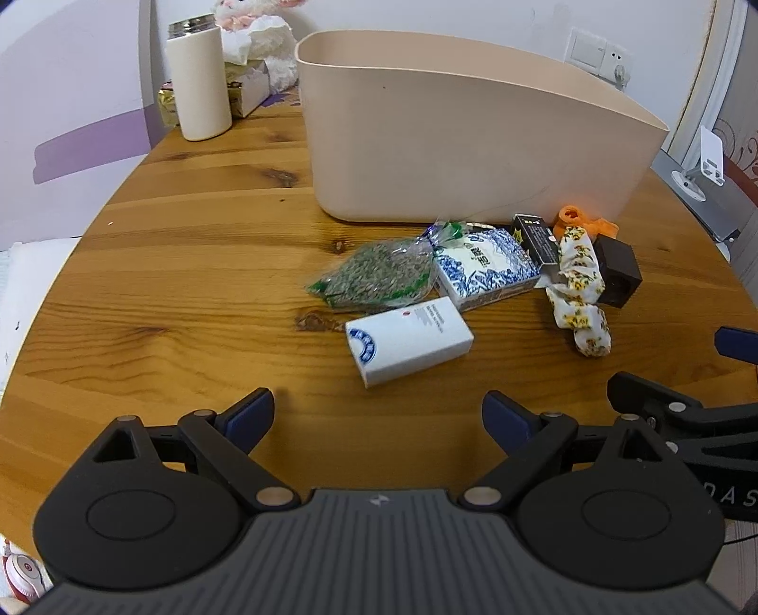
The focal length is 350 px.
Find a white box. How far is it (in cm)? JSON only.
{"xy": [406, 340], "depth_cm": 17.8}
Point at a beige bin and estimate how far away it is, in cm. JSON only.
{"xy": [422, 127], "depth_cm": 18.0}
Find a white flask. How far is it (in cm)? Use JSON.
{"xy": [193, 46], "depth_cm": 25.5}
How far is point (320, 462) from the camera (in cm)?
15.0
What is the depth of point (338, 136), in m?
0.188
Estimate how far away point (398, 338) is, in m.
0.179
